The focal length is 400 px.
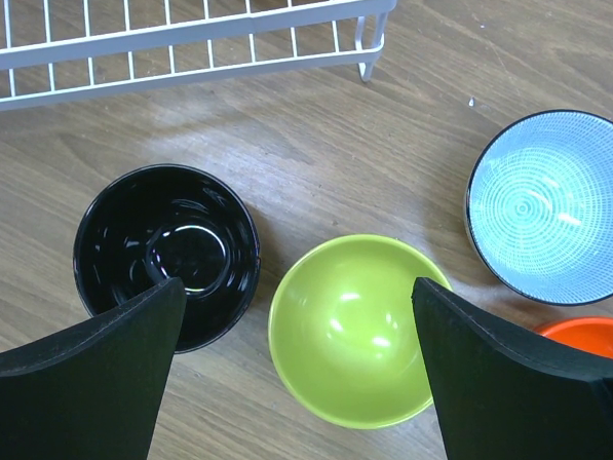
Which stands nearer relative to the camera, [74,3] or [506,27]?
[506,27]

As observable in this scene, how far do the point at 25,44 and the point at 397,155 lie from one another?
0.977 feet

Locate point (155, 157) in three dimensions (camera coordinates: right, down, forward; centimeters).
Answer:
(-11.2, -5.4, 30.2)

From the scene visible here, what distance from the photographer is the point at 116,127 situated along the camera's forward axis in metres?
0.305

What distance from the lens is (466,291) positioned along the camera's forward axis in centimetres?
28.4

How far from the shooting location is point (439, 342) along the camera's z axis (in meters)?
0.116

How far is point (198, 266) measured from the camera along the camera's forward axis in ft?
0.940

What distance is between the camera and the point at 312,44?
0.981ft

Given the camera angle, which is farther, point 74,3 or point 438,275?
point 74,3

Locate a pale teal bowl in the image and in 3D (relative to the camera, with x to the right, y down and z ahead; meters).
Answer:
[556,204], at (0.168, -0.017, 0.267)

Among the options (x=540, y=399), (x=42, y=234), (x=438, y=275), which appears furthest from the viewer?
(x=42, y=234)

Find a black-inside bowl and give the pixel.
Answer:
[167, 248]

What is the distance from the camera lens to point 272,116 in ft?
0.978

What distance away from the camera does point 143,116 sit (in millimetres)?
304

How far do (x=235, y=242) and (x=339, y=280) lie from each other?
0.075 meters

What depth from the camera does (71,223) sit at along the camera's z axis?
303 mm

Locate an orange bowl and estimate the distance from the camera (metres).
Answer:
[595, 337], 0.242 metres

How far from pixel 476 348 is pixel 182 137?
0.267m

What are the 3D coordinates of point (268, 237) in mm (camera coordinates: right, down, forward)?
(-28, 6, 294)

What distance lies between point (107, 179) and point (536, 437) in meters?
0.312
